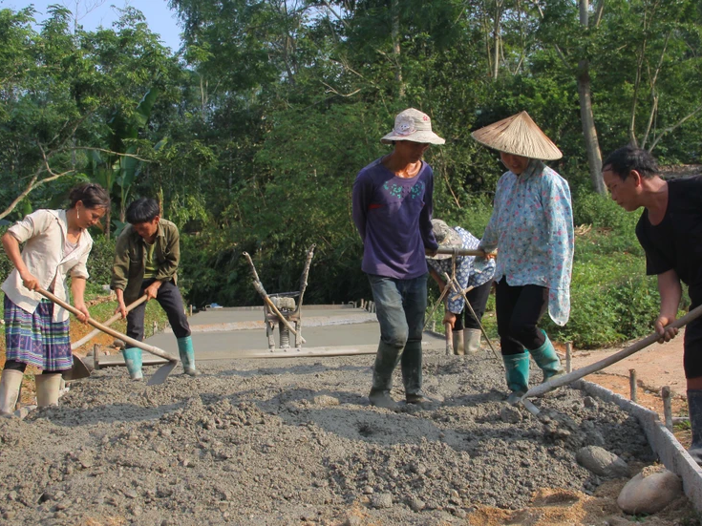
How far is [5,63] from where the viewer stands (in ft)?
45.9

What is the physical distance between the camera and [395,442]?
369 centimetres

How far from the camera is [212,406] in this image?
4053 millimetres

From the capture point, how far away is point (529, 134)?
4290mm

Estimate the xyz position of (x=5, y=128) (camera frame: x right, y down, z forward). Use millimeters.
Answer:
(-8026, -3127, 18384)

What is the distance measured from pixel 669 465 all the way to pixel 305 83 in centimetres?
1852

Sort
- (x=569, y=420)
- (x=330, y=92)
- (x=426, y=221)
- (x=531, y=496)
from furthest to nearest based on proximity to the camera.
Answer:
(x=330, y=92), (x=426, y=221), (x=569, y=420), (x=531, y=496)

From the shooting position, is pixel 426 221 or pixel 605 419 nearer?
pixel 605 419

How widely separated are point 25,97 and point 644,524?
18.4 meters

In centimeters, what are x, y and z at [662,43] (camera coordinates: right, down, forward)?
(729, -514, 1816)

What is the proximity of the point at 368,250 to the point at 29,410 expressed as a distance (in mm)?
2311

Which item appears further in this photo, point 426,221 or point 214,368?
point 214,368

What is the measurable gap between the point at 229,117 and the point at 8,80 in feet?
34.9

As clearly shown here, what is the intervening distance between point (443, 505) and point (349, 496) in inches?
15.8

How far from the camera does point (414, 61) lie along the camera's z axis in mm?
18126

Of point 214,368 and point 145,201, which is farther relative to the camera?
point 214,368

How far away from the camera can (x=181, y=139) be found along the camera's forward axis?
24.2 meters

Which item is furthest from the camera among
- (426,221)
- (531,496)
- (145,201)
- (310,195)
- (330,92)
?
(330,92)

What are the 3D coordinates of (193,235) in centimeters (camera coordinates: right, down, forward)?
(-454, -80, 2268)

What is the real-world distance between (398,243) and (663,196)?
1491 mm

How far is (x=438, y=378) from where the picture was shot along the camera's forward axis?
5510 mm

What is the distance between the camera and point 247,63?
24.5 metres

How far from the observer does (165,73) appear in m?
17.6
